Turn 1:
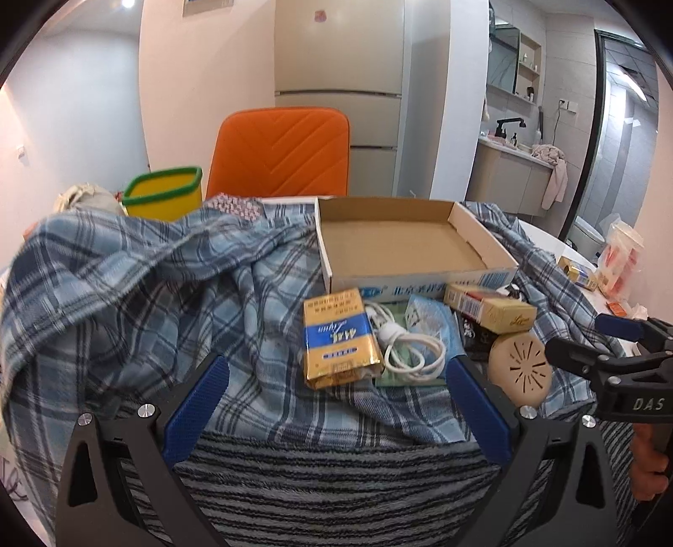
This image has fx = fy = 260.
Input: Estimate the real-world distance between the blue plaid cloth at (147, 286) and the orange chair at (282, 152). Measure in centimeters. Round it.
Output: 44
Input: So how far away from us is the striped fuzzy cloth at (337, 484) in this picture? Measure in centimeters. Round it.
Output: 11
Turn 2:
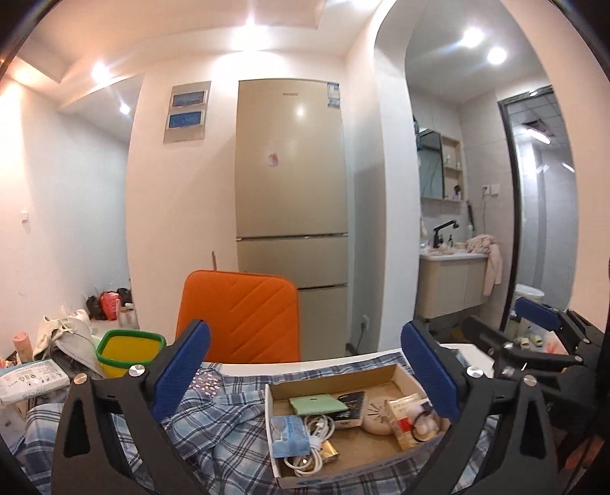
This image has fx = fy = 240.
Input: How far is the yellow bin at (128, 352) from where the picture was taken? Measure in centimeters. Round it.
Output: 33
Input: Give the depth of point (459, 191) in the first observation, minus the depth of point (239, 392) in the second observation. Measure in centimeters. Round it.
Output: 90
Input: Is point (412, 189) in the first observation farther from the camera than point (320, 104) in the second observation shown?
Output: Yep
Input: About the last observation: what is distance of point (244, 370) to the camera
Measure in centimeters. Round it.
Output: 43
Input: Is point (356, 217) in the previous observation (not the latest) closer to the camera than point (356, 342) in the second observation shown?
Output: Yep
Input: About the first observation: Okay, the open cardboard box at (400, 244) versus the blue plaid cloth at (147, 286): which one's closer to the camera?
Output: blue plaid cloth
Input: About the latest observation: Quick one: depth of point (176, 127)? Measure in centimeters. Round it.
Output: 132
